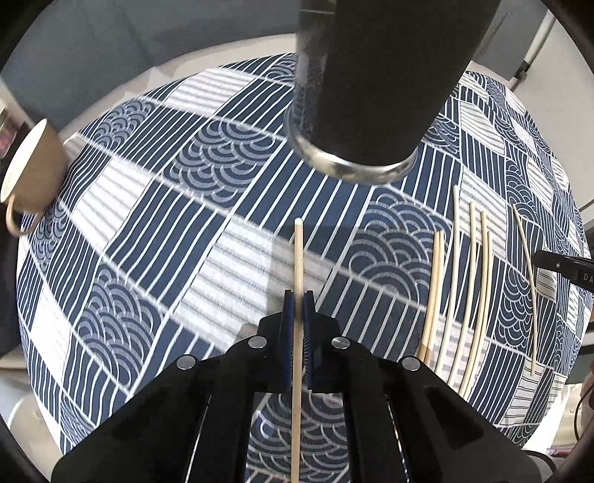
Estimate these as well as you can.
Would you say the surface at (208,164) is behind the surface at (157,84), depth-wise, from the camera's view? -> no
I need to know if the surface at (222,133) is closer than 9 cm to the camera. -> no
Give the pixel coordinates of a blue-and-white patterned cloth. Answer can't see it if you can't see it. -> (155,238)
